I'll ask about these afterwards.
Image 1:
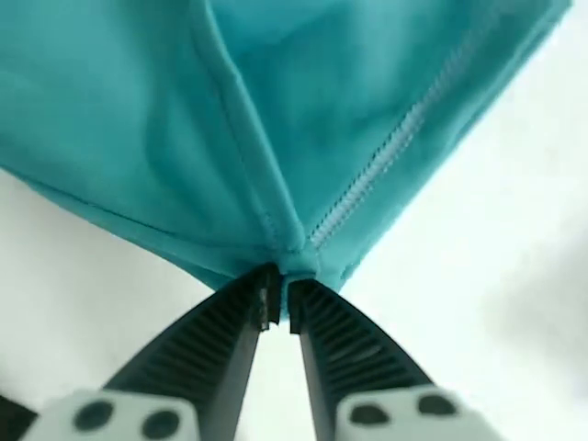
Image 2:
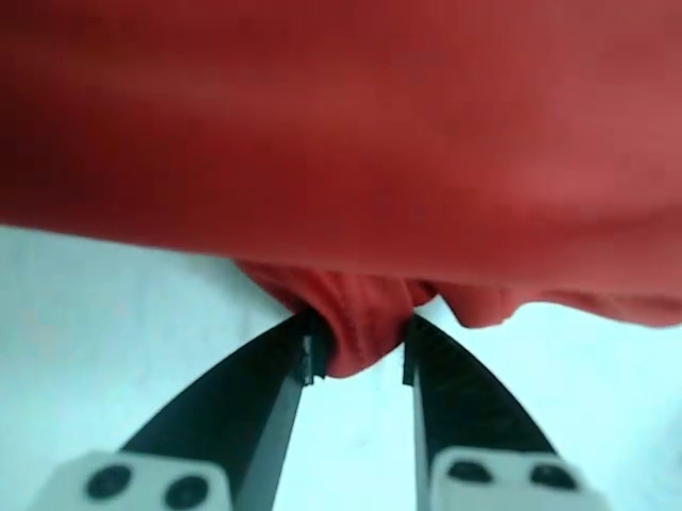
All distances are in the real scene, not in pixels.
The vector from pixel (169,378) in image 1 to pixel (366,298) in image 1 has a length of 5.0 inches.
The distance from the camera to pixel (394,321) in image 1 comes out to 8.0 inches.
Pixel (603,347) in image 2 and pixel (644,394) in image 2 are 0.8 inches apart.
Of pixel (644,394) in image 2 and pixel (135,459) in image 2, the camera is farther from pixel (644,394) in image 2.
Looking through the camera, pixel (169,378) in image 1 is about 3.3 inches away.
